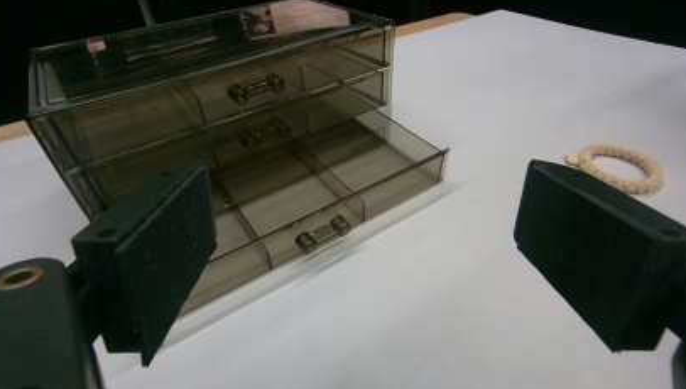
Operator: Camera-to-point [595, 75] range (cm)? Round it.
Robot: Around 44 centimetres.
Operator: Is point [63, 137] more remote from the camera than point [631, 239]? Yes or no?
Robot: Yes.
Operator: Which sits closer to the camera, point [147, 127] or point [676, 117], in this frame?
Robot: Point [147, 127].
Operator: At what distance from the camera does point [428, 70] appear (cm)? Round it.
Robot: Around 49 centimetres.
Operator: How long would a straight line from point [63, 137] to point [676, 117] be (cm)? Round it.
Robot: Around 50 centimetres.
Operator: Let me check the distance from point [595, 75] to point [147, 127]. Measure in cm. Round it.
Robot: Around 49 centimetres.
Operator: Point [218, 296] is less than 9.2 centimetres from camera, true? Yes or no?
Robot: No.
